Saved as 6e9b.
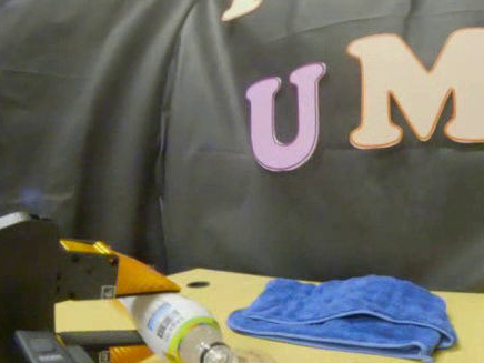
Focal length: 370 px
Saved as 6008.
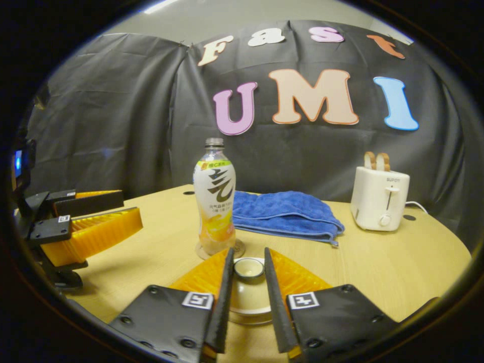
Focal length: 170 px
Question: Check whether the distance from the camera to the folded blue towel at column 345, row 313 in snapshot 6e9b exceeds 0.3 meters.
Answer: Yes

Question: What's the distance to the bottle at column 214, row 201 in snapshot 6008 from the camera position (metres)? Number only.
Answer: 0.210

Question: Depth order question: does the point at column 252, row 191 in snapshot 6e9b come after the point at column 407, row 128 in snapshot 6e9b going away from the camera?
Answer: Yes

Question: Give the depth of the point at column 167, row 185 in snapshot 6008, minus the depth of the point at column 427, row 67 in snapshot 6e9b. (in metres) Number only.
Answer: 0.362

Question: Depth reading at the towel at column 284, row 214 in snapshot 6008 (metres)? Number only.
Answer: 0.351

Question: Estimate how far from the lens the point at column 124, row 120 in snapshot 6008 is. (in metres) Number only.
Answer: 0.756

